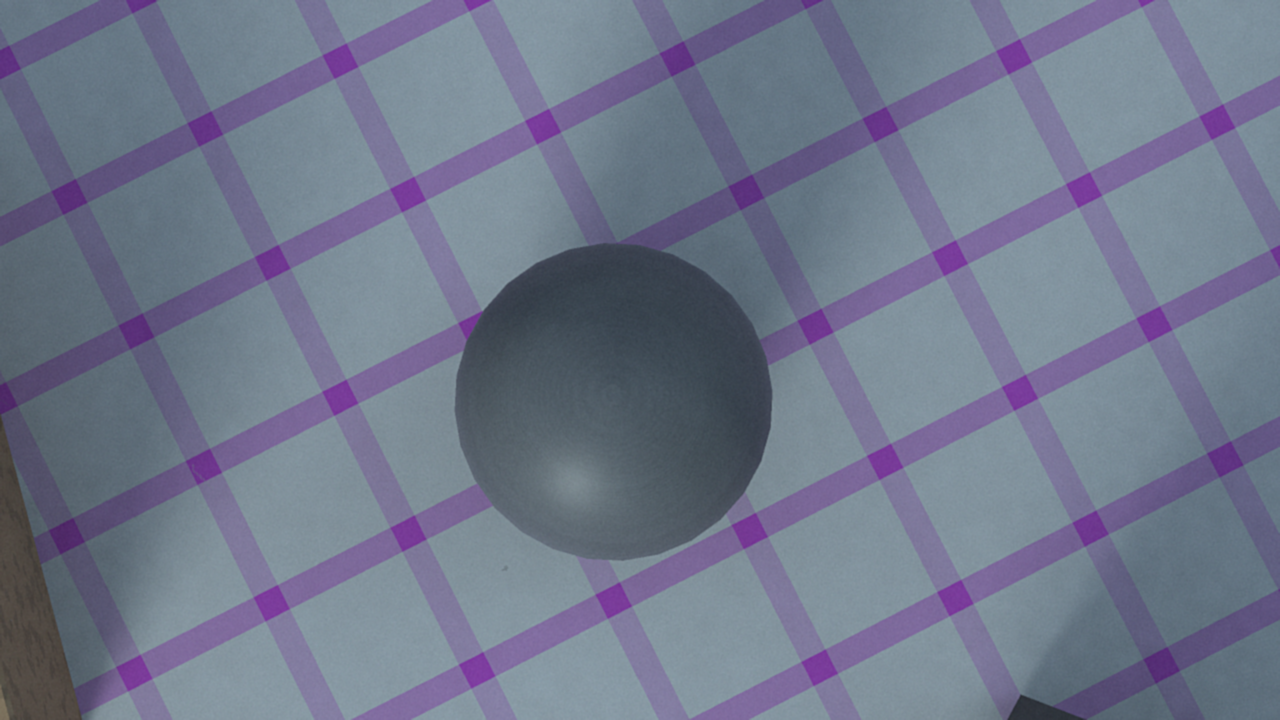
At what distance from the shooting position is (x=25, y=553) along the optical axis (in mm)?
479

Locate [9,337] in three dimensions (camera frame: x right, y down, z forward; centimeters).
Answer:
(-12.0, -0.4, 49.3)

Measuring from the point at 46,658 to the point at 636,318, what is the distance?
12.8 centimetres

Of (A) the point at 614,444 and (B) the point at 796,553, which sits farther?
(B) the point at 796,553

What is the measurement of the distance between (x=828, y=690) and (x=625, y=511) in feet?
0.230

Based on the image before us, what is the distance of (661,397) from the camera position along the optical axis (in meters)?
0.437

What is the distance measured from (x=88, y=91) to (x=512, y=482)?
121mm

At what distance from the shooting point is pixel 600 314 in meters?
0.440

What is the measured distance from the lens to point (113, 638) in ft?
1.605

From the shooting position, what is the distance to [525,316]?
17.54 inches

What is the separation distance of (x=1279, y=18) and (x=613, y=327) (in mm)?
153

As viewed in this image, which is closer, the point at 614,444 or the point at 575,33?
the point at 614,444

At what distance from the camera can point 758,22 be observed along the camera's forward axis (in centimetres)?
49.8

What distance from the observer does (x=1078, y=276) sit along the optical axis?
495 mm

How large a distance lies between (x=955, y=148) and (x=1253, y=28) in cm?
6.2

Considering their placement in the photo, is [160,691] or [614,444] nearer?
[614,444]

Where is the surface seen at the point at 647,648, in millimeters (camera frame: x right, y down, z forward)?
(1, 54, 490)

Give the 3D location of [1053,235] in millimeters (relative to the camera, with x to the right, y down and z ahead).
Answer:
(79, -24, 495)

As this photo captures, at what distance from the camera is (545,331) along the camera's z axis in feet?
1.448

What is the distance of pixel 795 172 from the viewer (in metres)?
0.496

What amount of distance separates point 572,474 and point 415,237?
77 mm
